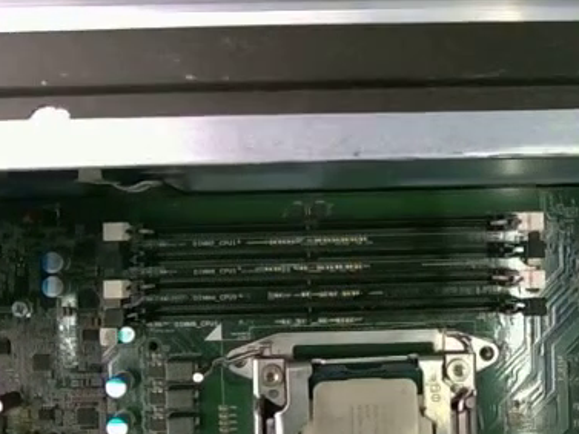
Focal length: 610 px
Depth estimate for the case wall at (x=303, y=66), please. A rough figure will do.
about 8 cm
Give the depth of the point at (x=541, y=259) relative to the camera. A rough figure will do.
about 22 cm
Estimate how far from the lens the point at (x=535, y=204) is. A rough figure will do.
about 23 cm
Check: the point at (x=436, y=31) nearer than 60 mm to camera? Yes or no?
no
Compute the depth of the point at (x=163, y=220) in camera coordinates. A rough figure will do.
about 23 cm
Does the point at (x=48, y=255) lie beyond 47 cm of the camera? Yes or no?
no
